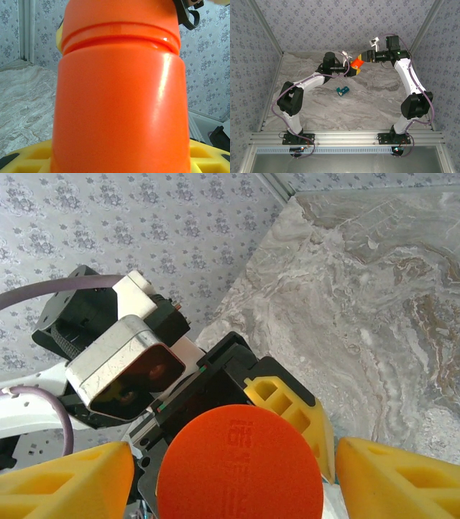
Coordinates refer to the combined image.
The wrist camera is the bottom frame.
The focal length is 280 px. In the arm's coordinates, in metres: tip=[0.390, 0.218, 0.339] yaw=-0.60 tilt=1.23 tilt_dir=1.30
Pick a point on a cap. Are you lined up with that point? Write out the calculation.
Cap: pixel (240, 458)
Spot straight below the gripper: (234, 452)
Gap right in the picture ≈ 0.008 m
Gap up in the picture ≈ -0.004 m
Picture right, in the arm's axes = (cos(yaw), sin(yaw)) = (cos(-0.60), sin(-0.60)) = (0.825, -0.565)
Picture up, in the arm's axes = (-sin(yaw), cos(yaw)) = (0.565, 0.825)
Move = gap right × picture right + gap up × picture up = 0.008 × (0.825, -0.565) + (-0.004) × (0.565, 0.825) = (0.004, -0.008) m
Target = tip + move = (0.390, 0.218) + (0.004, -0.008) = (0.394, 0.210) m
Distance to move = √(0.004² + (-0.008)²) = 0.009 m
Lined up (within 0.02 m)? 0.009 < 0.02, so yes
